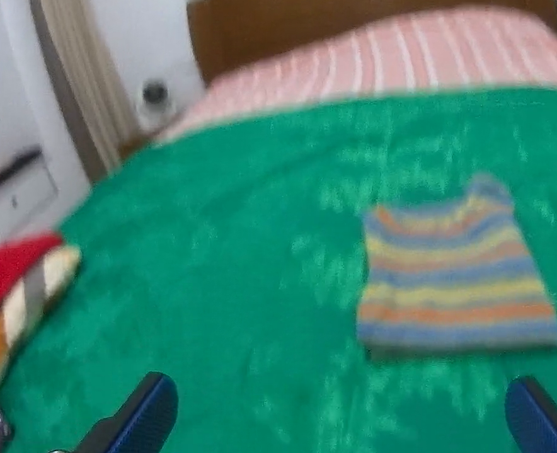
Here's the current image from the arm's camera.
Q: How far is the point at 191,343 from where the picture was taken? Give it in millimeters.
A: 408 mm
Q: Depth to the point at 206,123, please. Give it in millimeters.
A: 1332 mm
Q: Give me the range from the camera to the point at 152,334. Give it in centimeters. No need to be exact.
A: 44 cm
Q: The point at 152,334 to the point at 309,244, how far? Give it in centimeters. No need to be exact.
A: 23 cm
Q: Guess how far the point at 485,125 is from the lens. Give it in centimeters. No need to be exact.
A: 71 cm
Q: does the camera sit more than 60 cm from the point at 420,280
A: no
